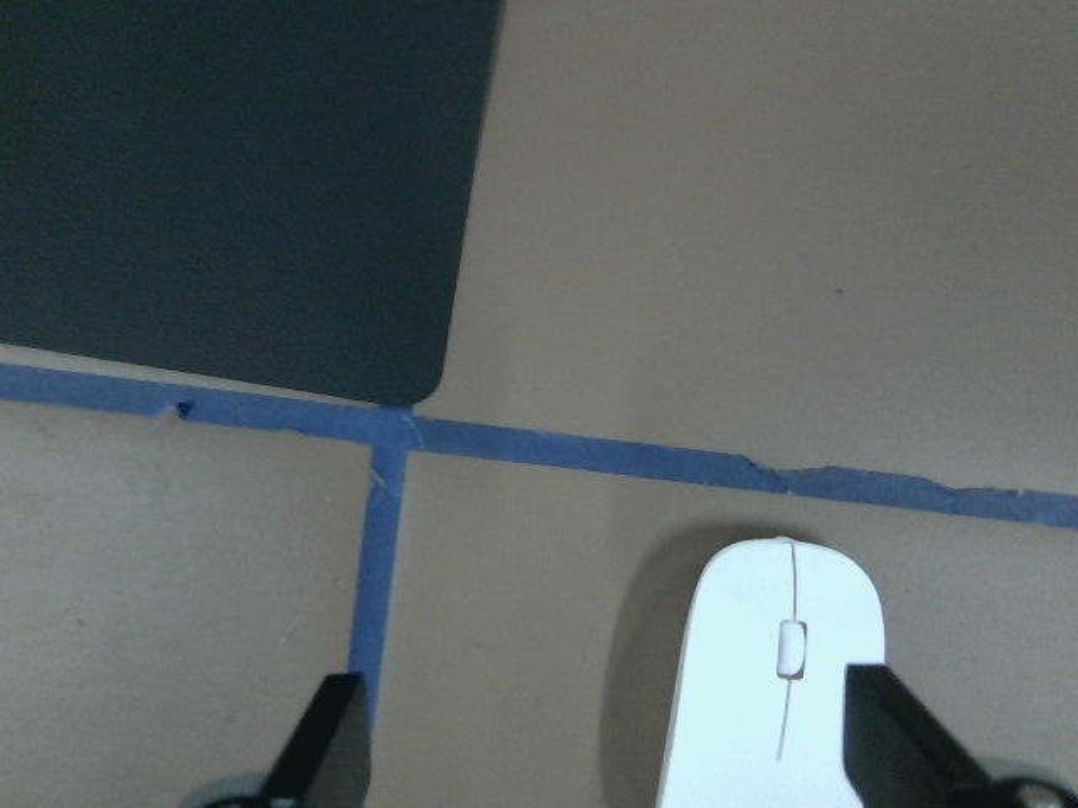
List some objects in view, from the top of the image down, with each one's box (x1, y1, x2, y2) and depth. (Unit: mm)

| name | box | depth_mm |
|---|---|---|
| black mouse pad | [0, 0, 499, 404] | 211 |
| blue tape | [0, 364, 411, 444] | 216 |
| blue tape | [414, 417, 1078, 529] | 224 |
| blue tape | [347, 444, 408, 722] | 225 |
| white computer mouse | [657, 537, 884, 808] | 212 |

